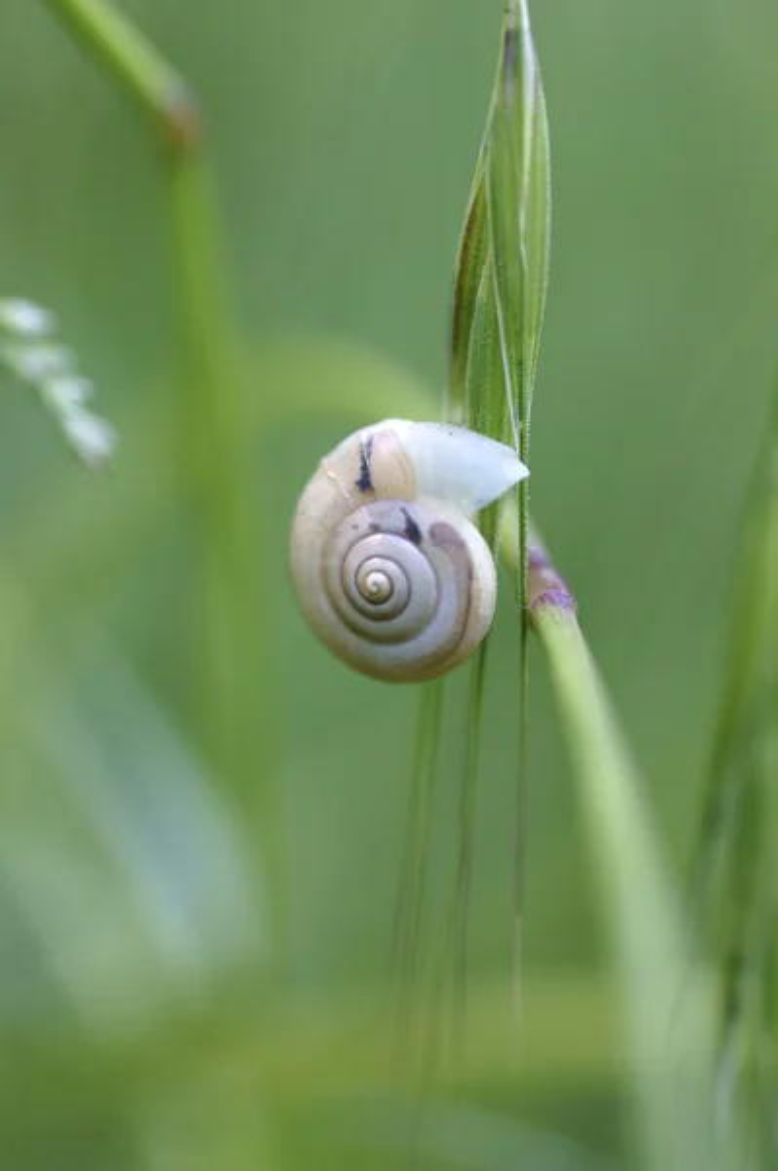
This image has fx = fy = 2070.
Q: distance from camera to the snail shell?
A. 20.9 cm
B. 9.7 cm
A: B. 9.7 cm
Q: Camera distance of the spot at pixel (484, 213)?
A. 5.1 cm
B. 7.9 cm
C. 3.2 cm
A: B. 7.9 cm
Q: How much farther from the viewer is the spot at pixel (494, 1000) than the spot at pixel (505, 182)?
A. 8.6 cm
B. 4.1 cm
C. 5.9 cm
D. 12.5 cm
A: B. 4.1 cm
